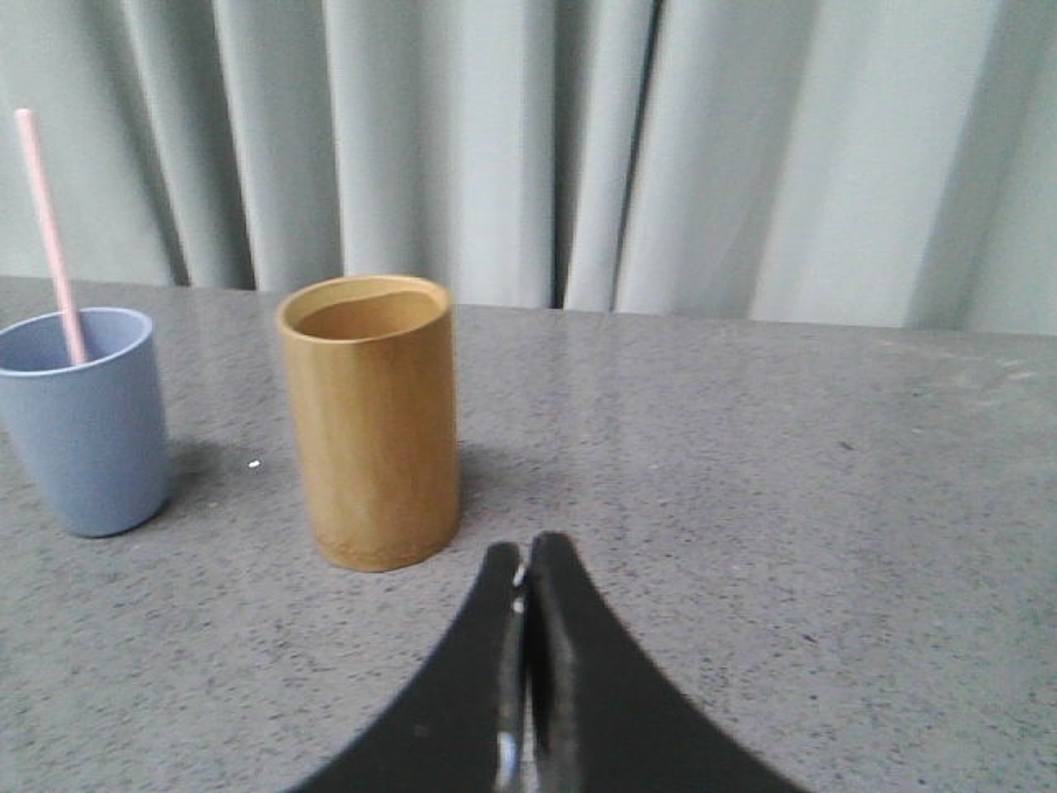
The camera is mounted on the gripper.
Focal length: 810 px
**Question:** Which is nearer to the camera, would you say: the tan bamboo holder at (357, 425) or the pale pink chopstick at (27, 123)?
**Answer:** The tan bamboo holder

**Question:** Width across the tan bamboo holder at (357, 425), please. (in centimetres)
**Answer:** 7.4 cm

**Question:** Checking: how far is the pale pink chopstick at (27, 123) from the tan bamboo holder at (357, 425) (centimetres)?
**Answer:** 24.4 cm

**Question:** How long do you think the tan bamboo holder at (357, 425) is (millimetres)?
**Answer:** 148 mm

